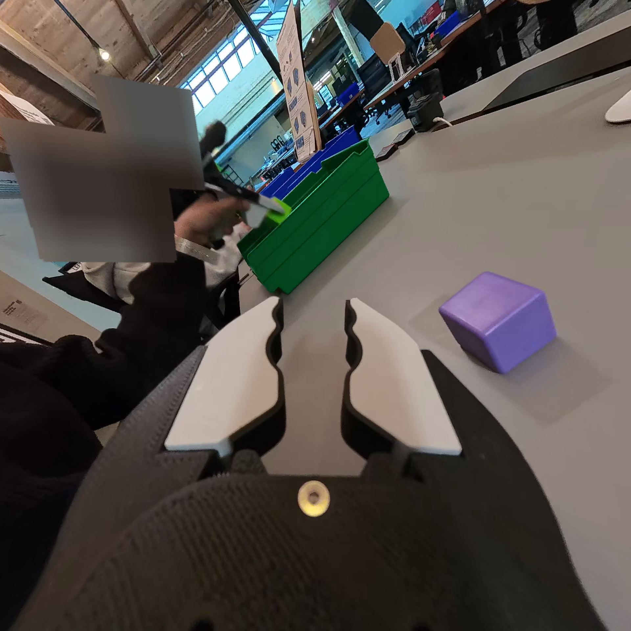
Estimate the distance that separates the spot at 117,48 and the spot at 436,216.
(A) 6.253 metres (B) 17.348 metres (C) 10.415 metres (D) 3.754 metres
(A) 6.253 metres
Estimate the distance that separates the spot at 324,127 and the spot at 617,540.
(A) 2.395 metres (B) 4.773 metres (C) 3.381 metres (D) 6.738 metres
(B) 4.773 metres
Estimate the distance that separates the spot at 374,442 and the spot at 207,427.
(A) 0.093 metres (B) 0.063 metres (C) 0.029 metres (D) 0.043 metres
(D) 0.043 metres
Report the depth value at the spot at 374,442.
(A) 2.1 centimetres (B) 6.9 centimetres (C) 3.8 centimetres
(B) 6.9 centimetres
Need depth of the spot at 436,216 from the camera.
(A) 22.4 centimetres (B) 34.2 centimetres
(B) 34.2 centimetres
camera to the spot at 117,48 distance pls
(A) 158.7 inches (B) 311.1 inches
(A) 158.7 inches
